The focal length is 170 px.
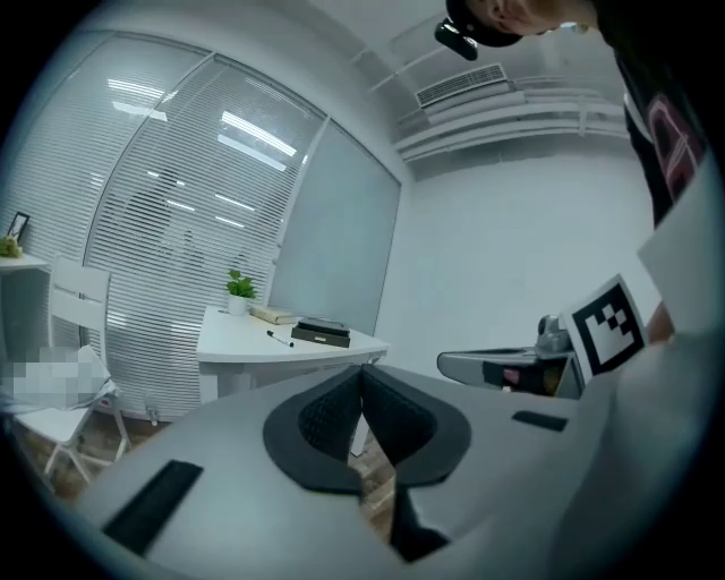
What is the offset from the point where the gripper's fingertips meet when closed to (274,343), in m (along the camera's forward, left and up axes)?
(0.398, 0.295, -0.127)

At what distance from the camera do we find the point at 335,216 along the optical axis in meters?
1.249

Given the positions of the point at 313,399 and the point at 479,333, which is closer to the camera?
the point at 313,399

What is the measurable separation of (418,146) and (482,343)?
2.171 meters

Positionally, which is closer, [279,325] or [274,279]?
[279,325]

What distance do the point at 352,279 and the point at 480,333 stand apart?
3.836ft

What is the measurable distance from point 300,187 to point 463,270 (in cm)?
147.6

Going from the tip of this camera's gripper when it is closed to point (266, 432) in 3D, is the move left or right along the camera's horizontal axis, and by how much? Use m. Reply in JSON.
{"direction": "left", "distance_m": 0.041}

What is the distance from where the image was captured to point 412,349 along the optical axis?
4.912 ft

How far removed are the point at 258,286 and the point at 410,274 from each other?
1.335 metres

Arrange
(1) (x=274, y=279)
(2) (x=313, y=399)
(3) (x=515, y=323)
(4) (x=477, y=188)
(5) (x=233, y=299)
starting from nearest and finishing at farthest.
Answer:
(2) (x=313, y=399) < (5) (x=233, y=299) < (1) (x=274, y=279) < (3) (x=515, y=323) < (4) (x=477, y=188)

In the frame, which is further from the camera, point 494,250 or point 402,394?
point 494,250

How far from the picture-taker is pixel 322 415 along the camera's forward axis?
69mm

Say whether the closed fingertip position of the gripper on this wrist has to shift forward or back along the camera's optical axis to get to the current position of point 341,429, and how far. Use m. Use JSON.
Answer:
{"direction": "back", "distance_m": 0.028}

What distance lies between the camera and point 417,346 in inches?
58.32

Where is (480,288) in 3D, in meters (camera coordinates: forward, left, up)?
(1.293, -1.011, 0.004)

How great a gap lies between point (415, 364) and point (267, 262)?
1.444 m

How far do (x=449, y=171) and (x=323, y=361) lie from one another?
2.309m

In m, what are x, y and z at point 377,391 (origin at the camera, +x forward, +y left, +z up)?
(0.087, -0.009, -0.058)

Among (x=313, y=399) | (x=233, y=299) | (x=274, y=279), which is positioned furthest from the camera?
(x=274, y=279)

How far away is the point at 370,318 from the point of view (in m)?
1.657

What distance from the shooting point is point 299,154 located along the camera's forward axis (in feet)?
3.127

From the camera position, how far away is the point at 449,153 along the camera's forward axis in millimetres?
1713

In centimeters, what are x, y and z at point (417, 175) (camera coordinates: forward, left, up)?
(190.9, -70.5, 146.9)

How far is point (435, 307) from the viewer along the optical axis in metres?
1.471

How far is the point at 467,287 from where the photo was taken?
1358mm

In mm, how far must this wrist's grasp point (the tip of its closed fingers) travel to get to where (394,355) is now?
1607
